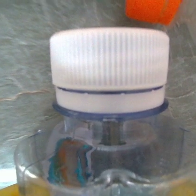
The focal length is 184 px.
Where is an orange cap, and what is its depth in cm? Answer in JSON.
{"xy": [152, 9], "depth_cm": 5.9}
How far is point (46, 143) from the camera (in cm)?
9.1
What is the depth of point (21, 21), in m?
0.08
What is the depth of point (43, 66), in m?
0.09
